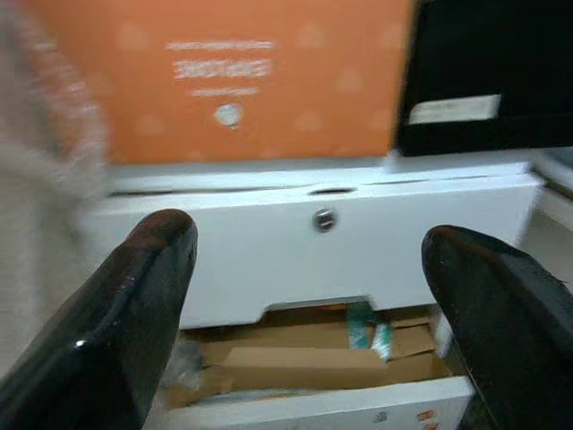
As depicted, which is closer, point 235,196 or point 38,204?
point 38,204

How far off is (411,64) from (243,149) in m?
0.152

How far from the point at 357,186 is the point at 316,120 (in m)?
0.074

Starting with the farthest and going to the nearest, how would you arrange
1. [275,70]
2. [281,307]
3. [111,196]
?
1. [281,307]
2. [111,196]
3. [275,70]

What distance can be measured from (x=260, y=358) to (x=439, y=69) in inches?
15.50

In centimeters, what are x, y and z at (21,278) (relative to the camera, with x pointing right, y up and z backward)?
(-16.2, -3.8, -22.2)

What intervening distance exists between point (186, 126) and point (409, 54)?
18.6 centimetres

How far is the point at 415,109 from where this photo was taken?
0.996 feet

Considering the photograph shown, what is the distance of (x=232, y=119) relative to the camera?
300 millimetres

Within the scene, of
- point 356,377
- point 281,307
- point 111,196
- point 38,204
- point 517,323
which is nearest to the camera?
point 517,323

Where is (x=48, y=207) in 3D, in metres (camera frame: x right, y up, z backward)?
(-0.166, 0.006, -0.253)

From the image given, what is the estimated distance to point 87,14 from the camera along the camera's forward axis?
24.9 cm

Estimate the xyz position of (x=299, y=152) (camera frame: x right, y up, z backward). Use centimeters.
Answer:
(1.0, 5.5, -32.2)

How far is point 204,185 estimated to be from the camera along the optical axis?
34.0 centimetres

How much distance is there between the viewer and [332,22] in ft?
0.866

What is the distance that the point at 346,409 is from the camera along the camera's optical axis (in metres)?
0.480

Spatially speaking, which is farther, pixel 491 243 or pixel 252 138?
pixel 252 138

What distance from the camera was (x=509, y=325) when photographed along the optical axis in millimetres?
66

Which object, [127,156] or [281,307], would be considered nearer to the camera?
[127,156]

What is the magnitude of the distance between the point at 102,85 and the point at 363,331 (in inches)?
17.16

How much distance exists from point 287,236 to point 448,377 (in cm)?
34.4

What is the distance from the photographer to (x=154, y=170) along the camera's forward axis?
32.7 cm

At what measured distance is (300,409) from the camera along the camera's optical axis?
478 mm
